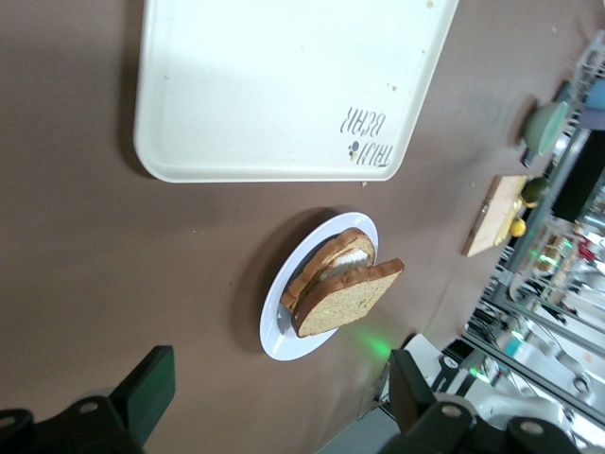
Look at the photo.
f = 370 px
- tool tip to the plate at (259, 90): 240 mm
